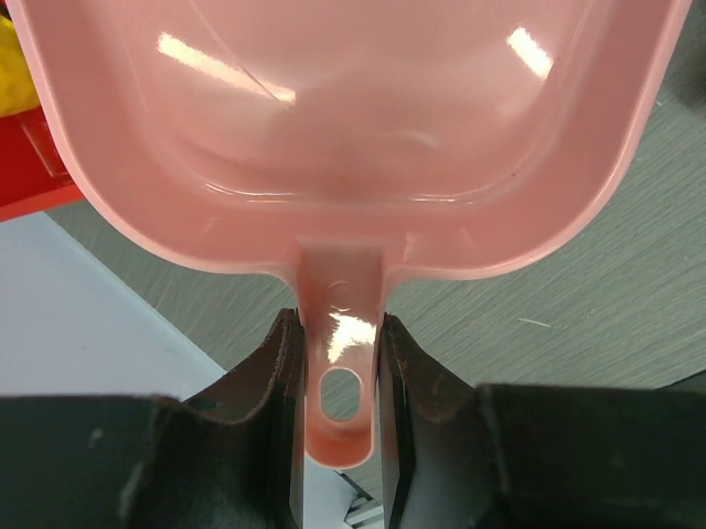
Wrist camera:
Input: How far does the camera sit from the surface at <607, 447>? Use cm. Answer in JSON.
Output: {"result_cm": 3.2}
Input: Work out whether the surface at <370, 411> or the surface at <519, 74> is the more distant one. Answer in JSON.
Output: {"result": "surface at <370, 411>"}
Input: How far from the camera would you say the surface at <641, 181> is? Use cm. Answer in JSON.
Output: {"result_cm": 26.6}
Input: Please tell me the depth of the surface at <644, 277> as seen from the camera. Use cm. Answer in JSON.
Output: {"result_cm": 29.2}
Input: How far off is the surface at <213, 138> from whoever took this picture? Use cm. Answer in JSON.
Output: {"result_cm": 12.1}
